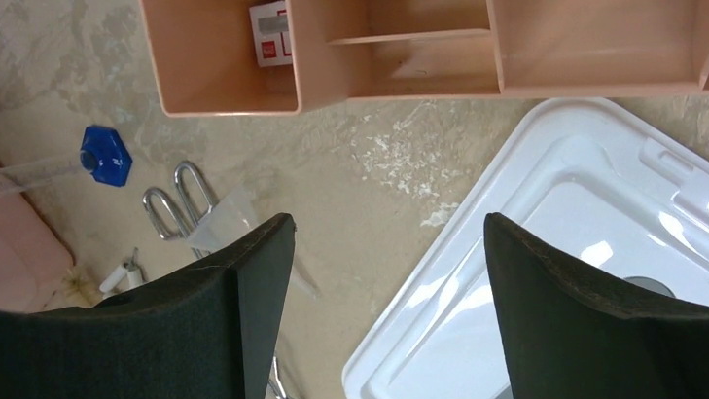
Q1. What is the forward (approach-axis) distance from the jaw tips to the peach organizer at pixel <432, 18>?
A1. Around 129 mm.

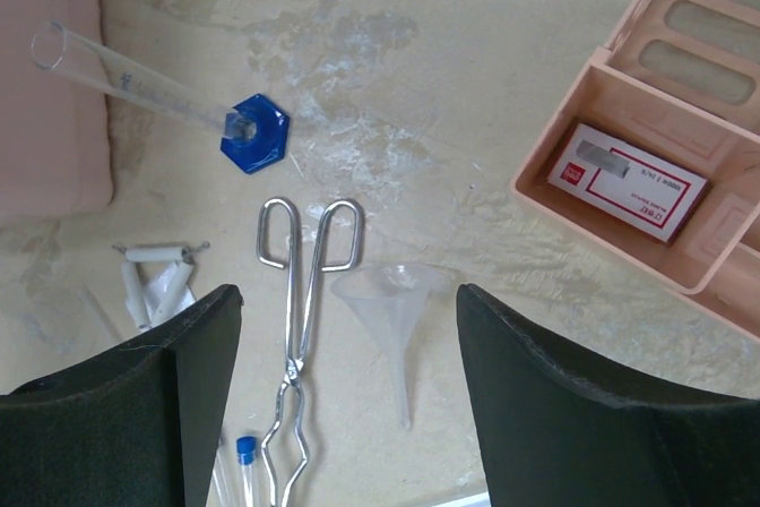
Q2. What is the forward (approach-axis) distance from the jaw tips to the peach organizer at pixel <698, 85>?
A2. Around 147 mm.

